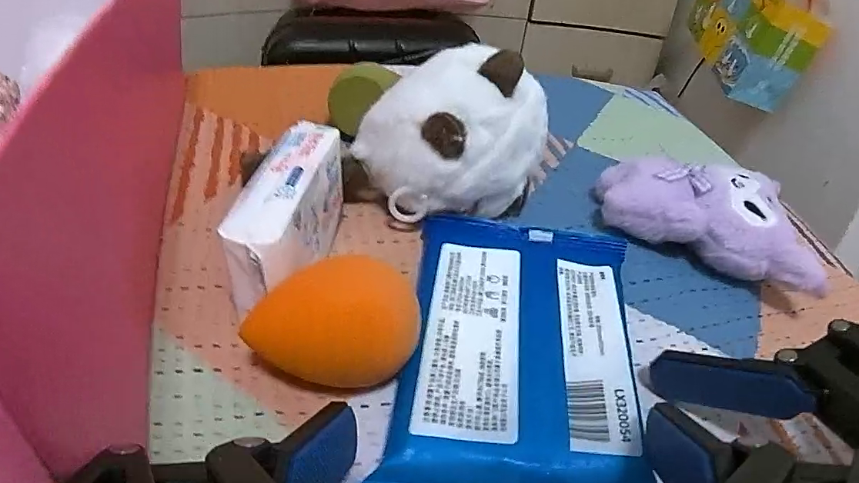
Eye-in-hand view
Suppose the white tissue pack at (291, 212) stays put and the purple plush at (713, 227) is blown toward it. Would the purple plush at (713, 227) drift to the right in the photo?
A: yes
B: no
B
For a viewer looking at a mirror reflection of this photo, which item sits on the left-hand side, the white tissue pack at (291, 212) or the white panda plush at (459, 135)?
A: the white tissue pack
B: the white panda plush
B
Which half of the photo could be discarded by mistake without losing the purple plush at (713, 227), right or left?
A: left
B: right
A
Looking from the camera, where would a wedge on the blue wipes pack at (519, 356) stop it from drifting sideways into the orange sponge at (335, 323), right or left?
A: left
B: right
A
To get the pink box at (66, 234) more centred, should the arm rotate the camera a bit right?
A: no
B: yes
A
